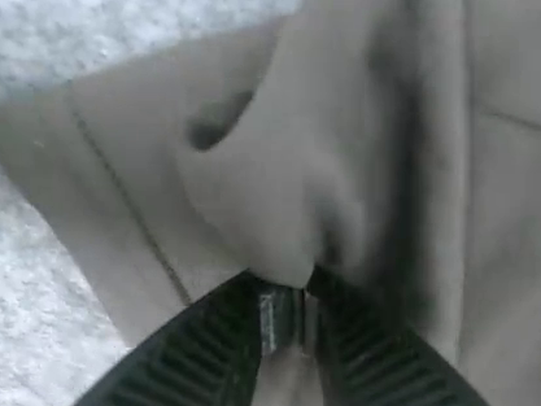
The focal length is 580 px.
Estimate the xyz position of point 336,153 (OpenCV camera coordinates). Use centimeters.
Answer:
(1.3, -1.0, 11.2)

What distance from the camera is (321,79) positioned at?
0.10 meters

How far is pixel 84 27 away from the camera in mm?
109

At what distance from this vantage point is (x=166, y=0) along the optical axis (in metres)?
0.10

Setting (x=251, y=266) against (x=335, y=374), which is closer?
(x=335, y=374)

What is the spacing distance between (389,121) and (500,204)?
0.097 ft

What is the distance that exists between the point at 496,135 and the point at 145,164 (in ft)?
0.23

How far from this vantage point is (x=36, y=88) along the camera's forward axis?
0.386 feet

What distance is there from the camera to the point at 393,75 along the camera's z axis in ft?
0.34

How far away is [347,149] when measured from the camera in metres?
0.11

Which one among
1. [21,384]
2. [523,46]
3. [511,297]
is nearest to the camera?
[523,46]

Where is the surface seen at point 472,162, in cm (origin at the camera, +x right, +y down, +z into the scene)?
(3.9, -0.8, 11.0)

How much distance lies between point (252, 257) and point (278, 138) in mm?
30

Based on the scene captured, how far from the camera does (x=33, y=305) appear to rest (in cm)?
15.2

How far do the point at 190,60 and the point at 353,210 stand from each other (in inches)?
1.71

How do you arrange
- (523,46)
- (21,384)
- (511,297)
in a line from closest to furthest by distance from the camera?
(523,46) → (511,297) → (21,384)

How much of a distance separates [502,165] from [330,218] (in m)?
0.04

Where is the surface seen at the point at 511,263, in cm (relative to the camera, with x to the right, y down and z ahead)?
(5.2, 1.3, 12.2)

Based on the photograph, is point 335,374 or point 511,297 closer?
point 335,374

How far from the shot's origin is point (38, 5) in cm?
10.8

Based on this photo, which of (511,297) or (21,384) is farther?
(21,384)

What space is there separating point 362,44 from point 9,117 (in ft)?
0.23

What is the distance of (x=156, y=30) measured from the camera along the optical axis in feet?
0.35
